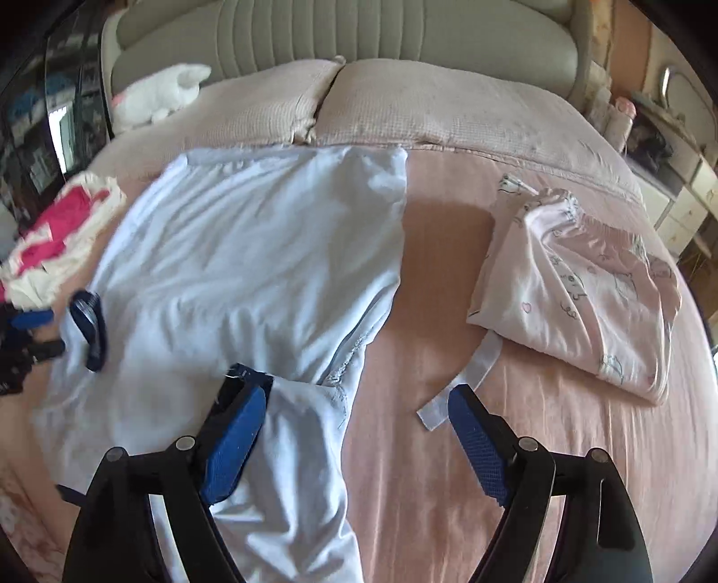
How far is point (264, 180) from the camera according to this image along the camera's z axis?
298 millimetres

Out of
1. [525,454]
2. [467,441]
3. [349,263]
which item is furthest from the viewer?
[349,263]

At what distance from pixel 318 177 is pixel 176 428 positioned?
0.958 feet

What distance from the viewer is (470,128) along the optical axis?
333 mm

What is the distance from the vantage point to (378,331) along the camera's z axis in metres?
0.189

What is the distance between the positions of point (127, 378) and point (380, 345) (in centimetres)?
21.0

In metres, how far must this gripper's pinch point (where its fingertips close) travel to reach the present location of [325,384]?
0.042

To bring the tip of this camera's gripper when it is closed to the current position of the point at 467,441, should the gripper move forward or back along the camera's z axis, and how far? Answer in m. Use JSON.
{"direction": "back", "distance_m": 0.042}

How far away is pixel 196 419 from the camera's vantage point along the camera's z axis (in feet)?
0.500

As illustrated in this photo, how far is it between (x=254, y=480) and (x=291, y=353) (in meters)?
0.087

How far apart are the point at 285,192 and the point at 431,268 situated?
0.181m

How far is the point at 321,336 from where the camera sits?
0.186m

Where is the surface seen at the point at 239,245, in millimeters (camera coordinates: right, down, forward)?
(-112, -61, 236)

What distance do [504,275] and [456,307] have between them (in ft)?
0.146

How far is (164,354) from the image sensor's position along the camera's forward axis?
17.6 cm

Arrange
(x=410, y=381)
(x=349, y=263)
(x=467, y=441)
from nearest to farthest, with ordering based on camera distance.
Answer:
(x=467, y=441) → (x=410, y=381) → (x=349, y=263)

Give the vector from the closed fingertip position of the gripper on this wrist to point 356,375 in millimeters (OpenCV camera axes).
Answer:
(-3, 4, 39)

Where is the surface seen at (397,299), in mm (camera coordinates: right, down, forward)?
(28, -8, 205)

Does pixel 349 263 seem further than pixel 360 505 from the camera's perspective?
Yes

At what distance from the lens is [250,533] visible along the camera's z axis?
4.18 inches

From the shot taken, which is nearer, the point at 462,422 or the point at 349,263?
the point at 462,422

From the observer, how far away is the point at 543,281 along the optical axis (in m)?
0.164

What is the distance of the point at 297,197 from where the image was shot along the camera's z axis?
10.79 inches

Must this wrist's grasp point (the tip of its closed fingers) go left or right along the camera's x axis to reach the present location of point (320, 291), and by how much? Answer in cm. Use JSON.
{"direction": "left", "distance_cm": 3.1}

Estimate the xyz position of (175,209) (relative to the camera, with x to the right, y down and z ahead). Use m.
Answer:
(-0.237, -0.130, 0.280)

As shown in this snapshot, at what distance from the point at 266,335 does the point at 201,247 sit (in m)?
0.131

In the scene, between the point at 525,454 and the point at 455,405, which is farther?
the point at 455,405
